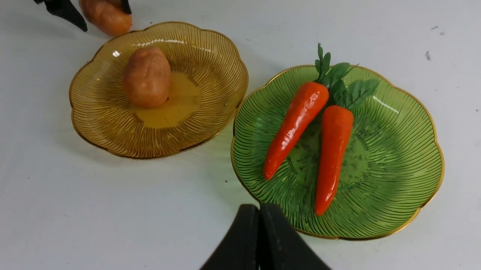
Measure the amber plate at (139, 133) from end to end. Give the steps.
Real size ≈ 25.6 cm
Edge pixels: (71, 117), (244, 65)
Size in pixels = √((244 - 71)² + (117 - 65)²) = 181 px
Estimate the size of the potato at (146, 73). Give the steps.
Real size ≈ 8.9 cm
Edge pixels: (146, 47), (146, 108)
Size in pixels = 108 - 47 = 61 px
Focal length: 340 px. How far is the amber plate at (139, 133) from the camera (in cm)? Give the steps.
Distance from the camera = focal length · real size / size in pixels = 340 · 25.6 / 181 = 48.1 cm
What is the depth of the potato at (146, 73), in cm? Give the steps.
Distance from the camera = focal length · real size / size in pixels = 340 · 8.9 / 61 = 49.6 cm
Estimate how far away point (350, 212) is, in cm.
41.2
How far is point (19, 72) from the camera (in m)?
0.58
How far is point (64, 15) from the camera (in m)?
0.50
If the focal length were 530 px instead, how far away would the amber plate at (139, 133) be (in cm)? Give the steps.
Distance from the camera = focal length · real size / size in pixels = 530 · 25.6 / 181 = 75.0 cm
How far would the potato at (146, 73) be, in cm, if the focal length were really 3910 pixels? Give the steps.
Distance from the camera = focal length · real size / size in pixels = 3910 · 8.9 / 61 = 570.5 cm
